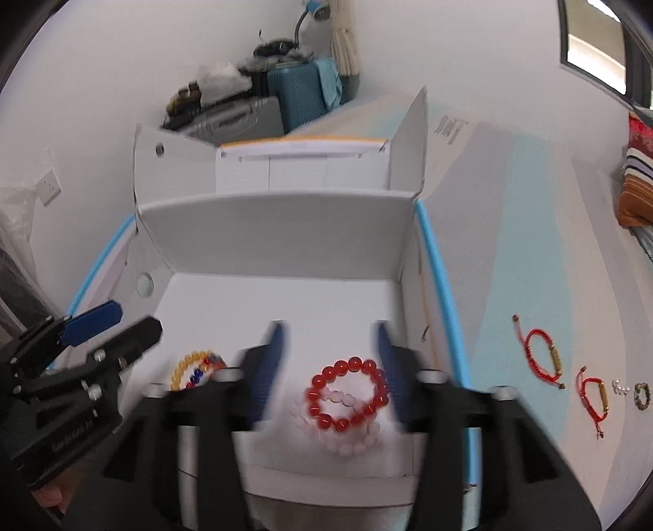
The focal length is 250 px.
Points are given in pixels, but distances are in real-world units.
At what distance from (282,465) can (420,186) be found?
28.5cm

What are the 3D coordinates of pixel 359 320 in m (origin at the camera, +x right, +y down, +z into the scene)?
(0.028, 0.060, 0.268)

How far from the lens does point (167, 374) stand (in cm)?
22.2

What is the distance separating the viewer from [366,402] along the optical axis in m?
0.20

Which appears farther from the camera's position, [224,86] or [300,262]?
[224,86]

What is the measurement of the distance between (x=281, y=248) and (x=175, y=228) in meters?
0.14

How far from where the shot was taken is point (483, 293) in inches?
11.00

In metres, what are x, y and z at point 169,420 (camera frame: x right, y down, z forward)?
(-0.049, 0.046, 0.053)

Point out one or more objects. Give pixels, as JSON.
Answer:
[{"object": "pale pink bead bracelet", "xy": [351, 439]}, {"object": "red bead bracelet", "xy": [347, 394]}]

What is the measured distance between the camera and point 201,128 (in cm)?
60.3

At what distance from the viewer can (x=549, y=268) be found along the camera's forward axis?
30.4 cm

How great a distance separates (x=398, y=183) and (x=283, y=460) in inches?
14.24

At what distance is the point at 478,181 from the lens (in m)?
0.51

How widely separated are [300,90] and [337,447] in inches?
42.69

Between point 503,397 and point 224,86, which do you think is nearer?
point 503,397

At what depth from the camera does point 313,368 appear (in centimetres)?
23.3

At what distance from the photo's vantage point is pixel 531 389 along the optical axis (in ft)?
0.60

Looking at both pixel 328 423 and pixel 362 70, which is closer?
pixel 328 423
